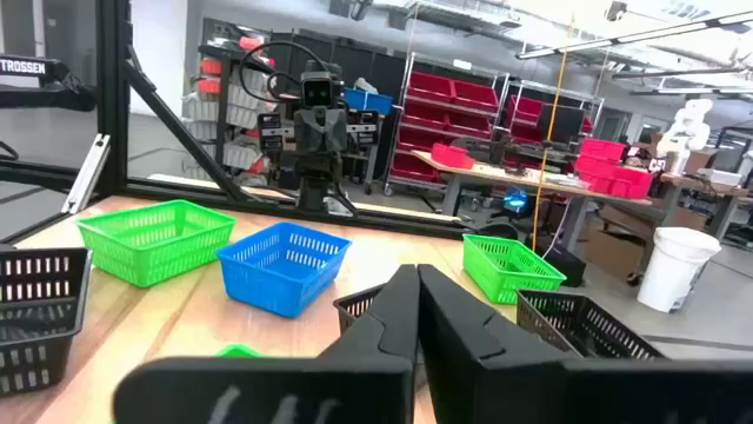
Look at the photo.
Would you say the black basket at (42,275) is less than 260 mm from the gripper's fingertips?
Nope

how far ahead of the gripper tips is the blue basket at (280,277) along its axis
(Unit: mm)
254

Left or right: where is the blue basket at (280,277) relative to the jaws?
left

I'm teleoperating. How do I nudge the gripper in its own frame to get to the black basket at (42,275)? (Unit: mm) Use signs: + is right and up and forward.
[-332, -124, 221]

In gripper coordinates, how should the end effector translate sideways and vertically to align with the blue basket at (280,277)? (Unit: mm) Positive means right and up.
[-113, -144]

